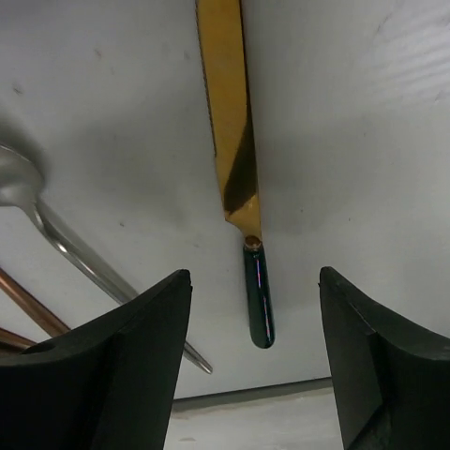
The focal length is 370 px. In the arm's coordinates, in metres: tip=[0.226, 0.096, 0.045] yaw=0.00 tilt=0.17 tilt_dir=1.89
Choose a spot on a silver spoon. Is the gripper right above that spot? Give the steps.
Silver spoon: at (2, 178)
Going straight down, the gripper lands at: (258, 240)
Offset right in the picture ≈ -0.093 m
Offset up in the picture ≈ 0.038 m
Picture right, in the arm's axes = (cos(yaw), sin(yaw)) = (cos(0.00), sin(0.00)) = (1.000, 0.000)
Picture up, in the arm's axes = (-sin(yaw), cos(yaw)) = (0.000, 1.000)
Move = offset right × picture right + offset up × picture up = -0.093 × (1.000, 0.000) + 0.038 × (0.000, 1.000) = (-0.093, 0.038) m
New position = tip + move = (0.226, 0.096) + (-0.093, 0.038) = (0.133, 0.134) m
Length of the move = √((-0.093)² + 0.038²) = 0.100 m
Lined up (within 0.02 m)? 0.100 ≥ 0.02, so no
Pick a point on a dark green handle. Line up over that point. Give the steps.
Dark green handle: at (257, 274)
Going straight down, the gripper lands at: (258, 240)
Offset right in the picture ≈ -0.001 m
Offset up in the picture ≈ -0.021 m
Picture right, in the arm's axes = (cos(yaw), sin(yaw)) = (cos(0.00), sin(0.00)) = (1.000, 0.000)
Picture up, in the arm's axes = (-sin(yaw), cos(yaw)) = (0.000, 1.000)
Move = offset right × picture right + offset up × picture up = -0.001 × (1.000, 0.000) + (-0.021) × (0.000, 1.000) = (-0.001, -0.021) m
New position = tip + move = (0.226, 0.096) + (-0.001, -0.021) = (0.225, 0.075) m
Length of the move = √((-0.001)² + (-0.021)²) = 0.021 m
Lined up already (within 0.02 m)? 0.021 ≥ 0.02, so no
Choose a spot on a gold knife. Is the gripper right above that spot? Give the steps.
Gold knife: at (219, 16)
Going straight down, the gripper lands at: (258, 240)
Offset right in the picture ≈ -0.008 m
Offset up in the picture ≈ 0.089 m
Picture right, in the arm's axes = (cos(yaw), sin(yaw)) = (cos(0.00), sin(0.00)) = (1.000, 0.000)
Picture up, in the arm's axes = (-sin(yaw), cos(yaw)) = (0.000, 1.000)
Move = offset right × picture right + offset up × picture up = -0.008 × (1.000, 0.000) + 0.089 × (0.000, 1.000) = (-0.008, 0.089) m
New position = tip + move = (0.226, 0.096) + (-0.008, 0.089) = (0.218, 0.185) m
Length of the move = √((-0.008)² + 0.089²) = 0.089 m
Lined up (within 0.02 m)? 0.089 ≥ 0.02, so no
